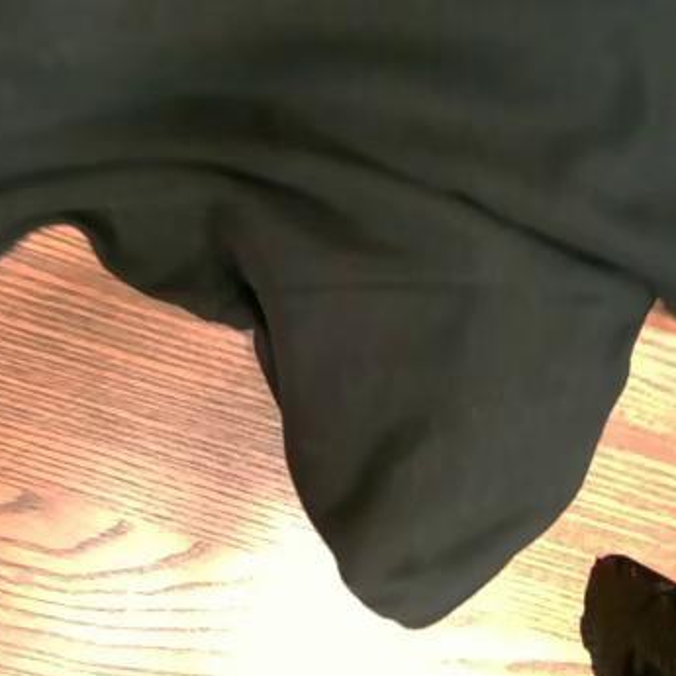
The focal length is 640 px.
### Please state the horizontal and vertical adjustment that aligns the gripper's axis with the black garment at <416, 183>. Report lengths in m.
Go 0.044 m to the right and 0.030 m up.

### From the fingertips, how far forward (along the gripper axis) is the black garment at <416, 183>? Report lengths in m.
Approximately 0.143 m.

